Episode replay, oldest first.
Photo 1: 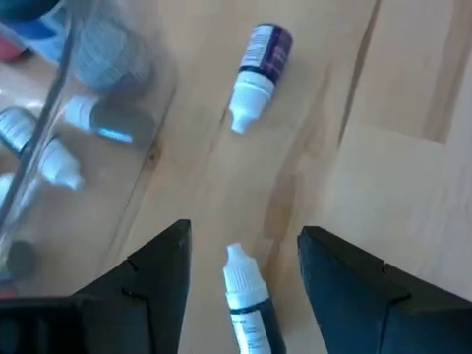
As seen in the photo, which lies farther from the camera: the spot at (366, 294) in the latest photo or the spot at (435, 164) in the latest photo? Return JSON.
{"estimate": "spot at (435, 164) in the latest photo"}
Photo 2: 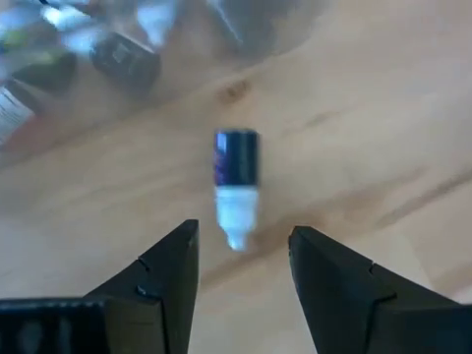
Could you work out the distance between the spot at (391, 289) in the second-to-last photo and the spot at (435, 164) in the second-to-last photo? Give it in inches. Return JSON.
{"estimate_in": 4.8}
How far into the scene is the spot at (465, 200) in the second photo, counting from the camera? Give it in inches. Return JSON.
{"estimate_in": 6.4}
